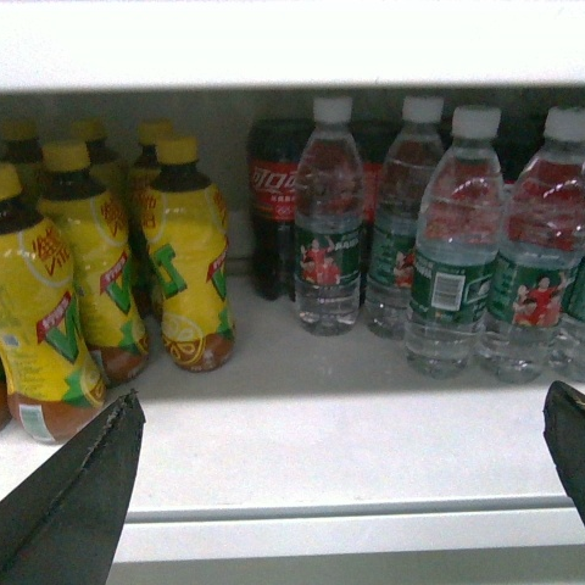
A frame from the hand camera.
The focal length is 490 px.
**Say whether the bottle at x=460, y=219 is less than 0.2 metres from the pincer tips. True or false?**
false

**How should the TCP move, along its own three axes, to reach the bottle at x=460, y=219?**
0.113 metres right, then 0.058 metres down, then 0.272 metres forward

